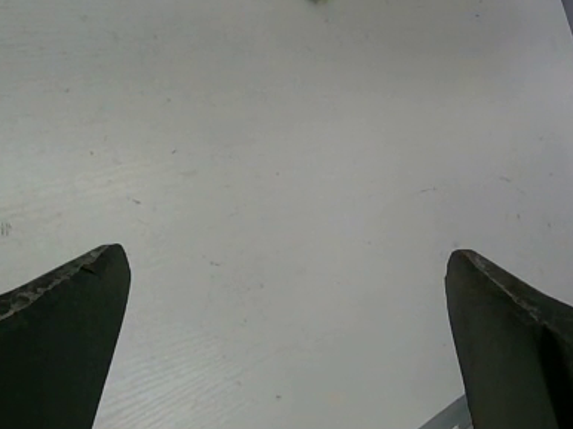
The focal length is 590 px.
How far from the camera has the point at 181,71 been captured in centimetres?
34.4

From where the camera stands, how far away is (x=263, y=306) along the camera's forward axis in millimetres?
349

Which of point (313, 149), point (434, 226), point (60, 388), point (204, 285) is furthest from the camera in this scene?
point (434, 226)

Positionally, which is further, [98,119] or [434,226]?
[434,226]

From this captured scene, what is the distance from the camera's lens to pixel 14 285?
0.272 m

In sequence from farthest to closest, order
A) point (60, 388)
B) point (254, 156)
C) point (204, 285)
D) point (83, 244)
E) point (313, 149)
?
point (313, 149)
point (254, 156)
point (204, 285)
point (83, 244)
point (60, 388)

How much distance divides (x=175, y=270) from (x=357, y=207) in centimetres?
14.5

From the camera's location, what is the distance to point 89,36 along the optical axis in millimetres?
314

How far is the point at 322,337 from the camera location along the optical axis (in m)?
0.371

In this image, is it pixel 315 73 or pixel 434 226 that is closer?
pixel 315 73

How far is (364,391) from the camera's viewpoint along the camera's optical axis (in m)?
0.383

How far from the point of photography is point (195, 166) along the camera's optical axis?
1.111 feet

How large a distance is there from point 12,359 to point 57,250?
0.202 metres

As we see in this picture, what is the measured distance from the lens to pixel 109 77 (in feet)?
1.041

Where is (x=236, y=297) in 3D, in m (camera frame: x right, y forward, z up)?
(-0.029, 0.340, -0.048)

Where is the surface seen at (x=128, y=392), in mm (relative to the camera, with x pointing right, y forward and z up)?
(-78, 293, -88)

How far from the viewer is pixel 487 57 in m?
0.547

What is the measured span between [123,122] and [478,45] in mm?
369

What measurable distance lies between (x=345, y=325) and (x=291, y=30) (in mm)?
205

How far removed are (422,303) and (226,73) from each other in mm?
217

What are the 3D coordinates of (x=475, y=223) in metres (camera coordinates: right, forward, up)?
(0.160, 0.488, -0.007)

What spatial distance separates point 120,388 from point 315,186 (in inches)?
6.89
